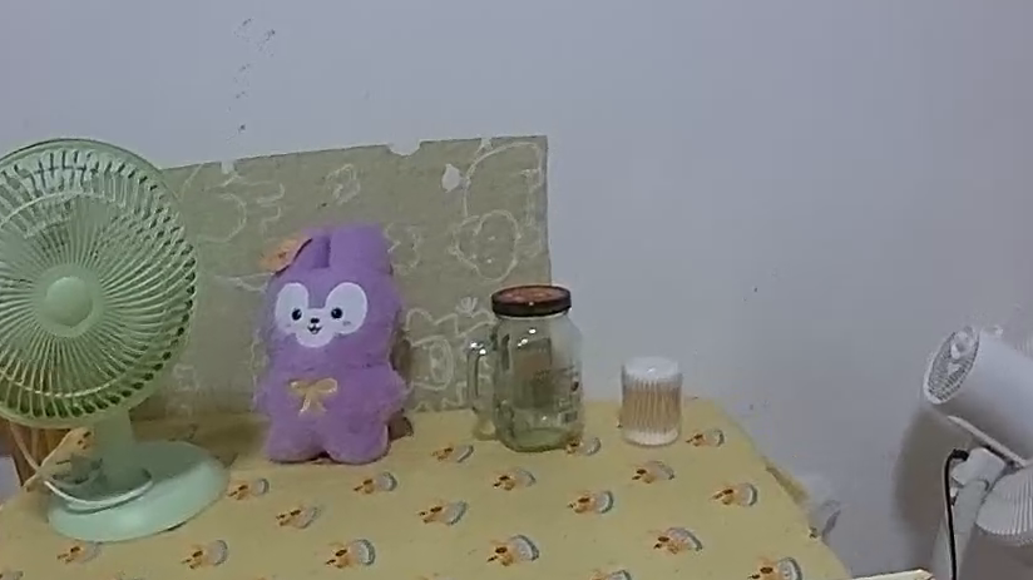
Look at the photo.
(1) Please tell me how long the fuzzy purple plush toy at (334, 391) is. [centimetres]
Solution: 21.9 centimetres.
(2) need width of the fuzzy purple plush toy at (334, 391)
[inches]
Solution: 4.7 inches.
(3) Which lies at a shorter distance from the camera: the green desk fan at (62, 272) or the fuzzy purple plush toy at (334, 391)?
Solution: The green desk fan.
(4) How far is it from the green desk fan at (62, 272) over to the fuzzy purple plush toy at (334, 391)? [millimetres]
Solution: 276 millimetres.
